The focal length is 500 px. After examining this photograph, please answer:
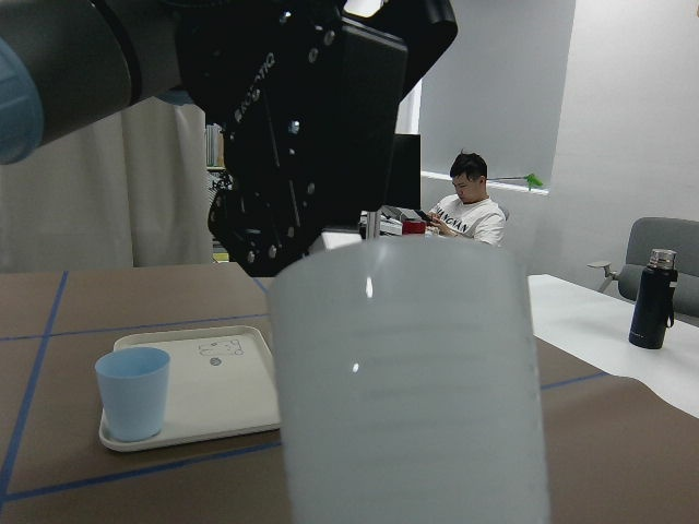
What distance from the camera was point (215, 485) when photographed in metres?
0.50

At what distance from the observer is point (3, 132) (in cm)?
25.2

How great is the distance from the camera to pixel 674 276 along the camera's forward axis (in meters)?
1.13

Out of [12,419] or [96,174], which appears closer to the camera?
[12,419]

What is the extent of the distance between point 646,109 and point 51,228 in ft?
9.43

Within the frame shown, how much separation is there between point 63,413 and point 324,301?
2.010 feet

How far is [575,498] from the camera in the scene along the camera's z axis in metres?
0.50

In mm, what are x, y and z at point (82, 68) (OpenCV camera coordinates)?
(-145, -104, 271)

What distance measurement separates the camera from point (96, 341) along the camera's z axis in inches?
31.71

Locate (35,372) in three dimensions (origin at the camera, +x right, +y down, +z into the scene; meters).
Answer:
(-0.436, 0.156, 0.696)

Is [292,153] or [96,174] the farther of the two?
[96,174]

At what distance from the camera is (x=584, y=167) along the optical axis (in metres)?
3.08

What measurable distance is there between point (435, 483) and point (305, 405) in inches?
1.36

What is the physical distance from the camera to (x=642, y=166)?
107.97 inches

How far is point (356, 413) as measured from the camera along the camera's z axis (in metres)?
0.11

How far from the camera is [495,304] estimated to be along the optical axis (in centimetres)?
12.2

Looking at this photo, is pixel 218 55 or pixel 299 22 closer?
pixel 299 22

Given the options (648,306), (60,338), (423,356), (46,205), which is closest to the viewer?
(423,356)

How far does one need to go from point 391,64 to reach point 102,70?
18.5cm

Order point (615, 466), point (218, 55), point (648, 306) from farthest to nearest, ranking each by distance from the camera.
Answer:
1. point (648, 306)
2. point (615, 466)
3. point (218, 55)

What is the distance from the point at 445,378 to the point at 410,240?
32 millimetres

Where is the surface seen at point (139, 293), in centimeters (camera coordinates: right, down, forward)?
(-43.5, 6.7, 103.8)

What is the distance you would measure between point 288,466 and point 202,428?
0.50 metres
